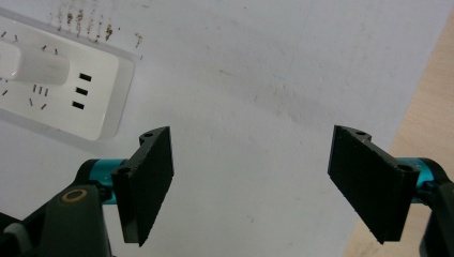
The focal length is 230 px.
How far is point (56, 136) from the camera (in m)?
0.259
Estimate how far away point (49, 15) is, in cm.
24.6
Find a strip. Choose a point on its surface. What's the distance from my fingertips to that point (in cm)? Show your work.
Where the fingertips would meet: at (245, 141), depth ≈ 11.2 cm
Strip: at (102, 101), depth ≈ 22.0 cm
Ahead = object depth - fingertip depth = 22.0 - 11.2 = 10.8 cm
Right of the fingertips ≈ -12.7 cm
Down from the fingertips ≈ -3.2 cm
Distance = sqrt(ahead^2 + right^2 + down^2) = sqrt(10.8^2 + (-12.7)^2 + (-3.2)^2) = 17.0 cm
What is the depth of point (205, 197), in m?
0.252
